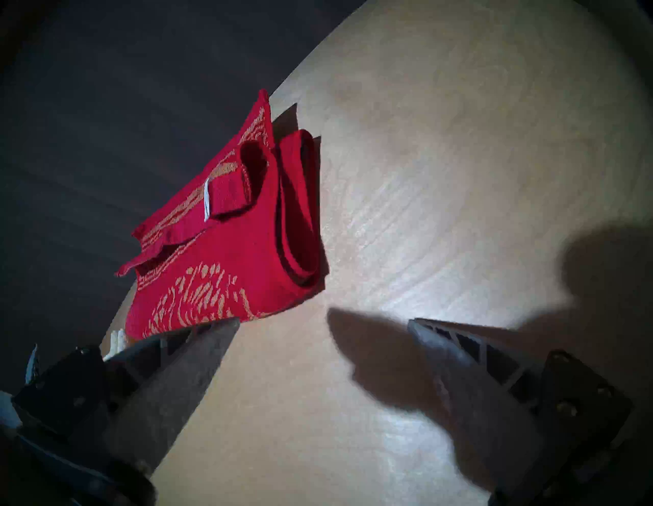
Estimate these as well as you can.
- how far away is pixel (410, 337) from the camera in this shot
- 12.1 centimeters
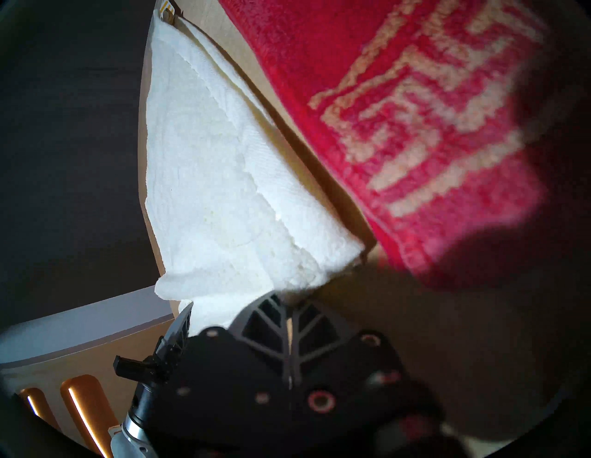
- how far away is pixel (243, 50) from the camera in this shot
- 11.3 centimeters
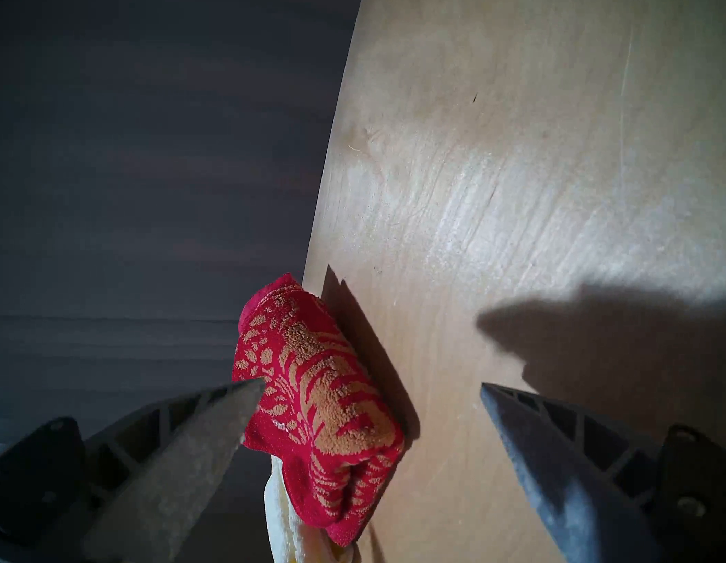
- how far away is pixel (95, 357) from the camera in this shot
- 101.3 centimeters
